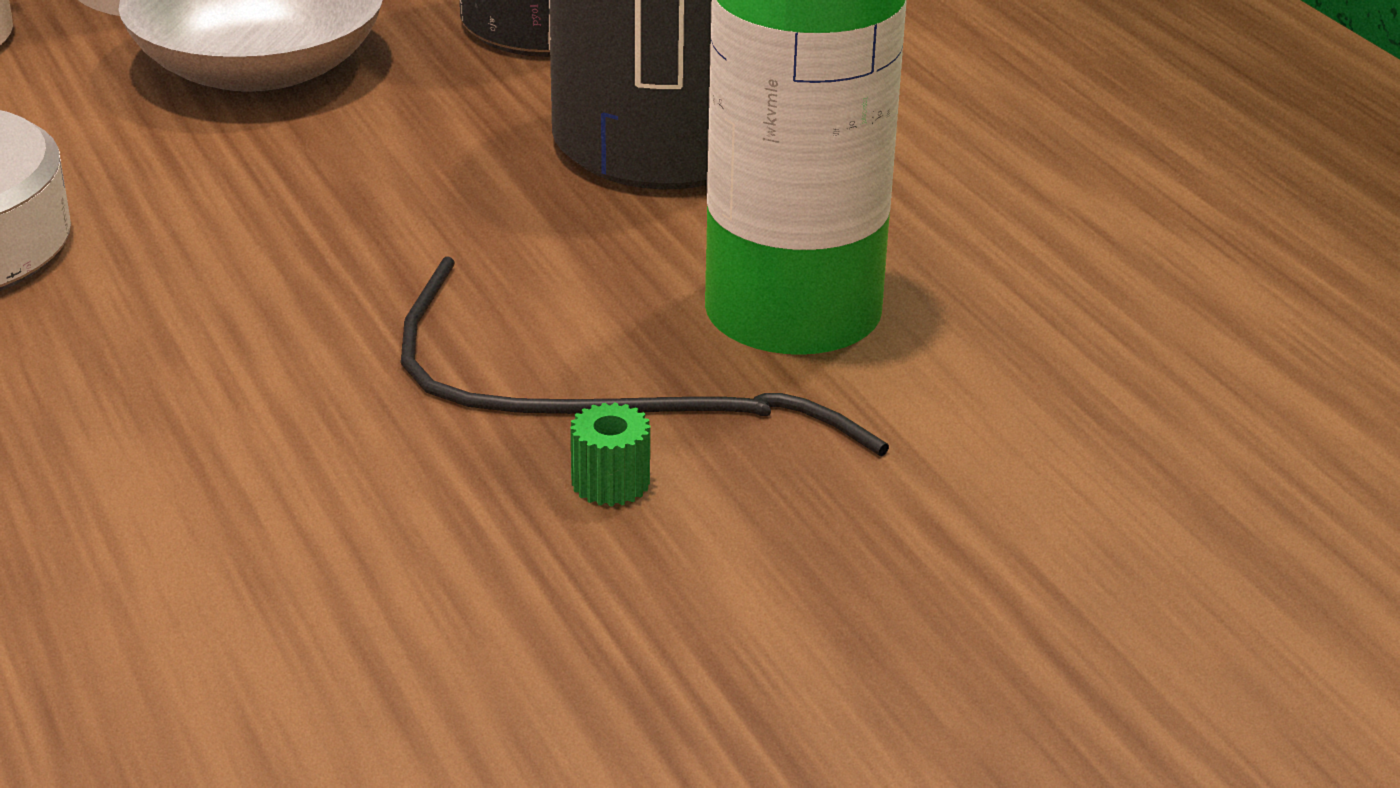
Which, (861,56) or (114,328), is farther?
(114,328)

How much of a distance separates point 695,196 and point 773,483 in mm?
175

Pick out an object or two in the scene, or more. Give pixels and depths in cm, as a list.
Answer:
- bowl (249,36): 90.6 cm

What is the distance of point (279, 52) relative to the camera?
83.9 centimetres

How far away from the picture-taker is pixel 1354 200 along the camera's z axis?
2.690 ft

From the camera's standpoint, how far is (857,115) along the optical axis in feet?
2.241

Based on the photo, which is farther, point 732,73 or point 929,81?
point 929,81

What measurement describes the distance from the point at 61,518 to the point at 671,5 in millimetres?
273

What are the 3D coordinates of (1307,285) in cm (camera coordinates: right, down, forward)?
(21.0, -3.8, 77.0)

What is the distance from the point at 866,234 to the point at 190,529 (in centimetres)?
23.0

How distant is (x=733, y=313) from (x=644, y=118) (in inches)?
4.00

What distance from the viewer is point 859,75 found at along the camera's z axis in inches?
26.59

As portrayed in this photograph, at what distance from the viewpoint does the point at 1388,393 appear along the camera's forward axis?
2.350 feet

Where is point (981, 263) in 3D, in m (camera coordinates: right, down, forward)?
(0.098, -0.046, 0.778)

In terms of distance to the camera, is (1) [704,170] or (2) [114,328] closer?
(2) [114,328]

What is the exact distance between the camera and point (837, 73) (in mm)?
672

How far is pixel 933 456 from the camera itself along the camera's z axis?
68.3 centimetres

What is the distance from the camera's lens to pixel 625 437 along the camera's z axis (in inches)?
25.69
